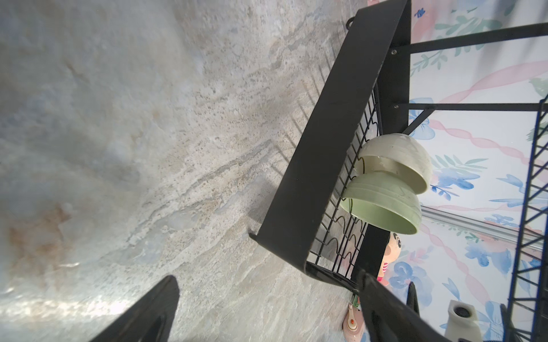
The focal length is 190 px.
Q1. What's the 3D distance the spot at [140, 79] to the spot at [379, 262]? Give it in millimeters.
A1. 529 millimetres.

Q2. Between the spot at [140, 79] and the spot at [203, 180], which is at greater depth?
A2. The spot at [203, 180].

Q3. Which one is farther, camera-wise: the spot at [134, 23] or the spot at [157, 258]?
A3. The spot at [157, 258].

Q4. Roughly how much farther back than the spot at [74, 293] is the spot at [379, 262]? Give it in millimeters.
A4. 344 millimetres.

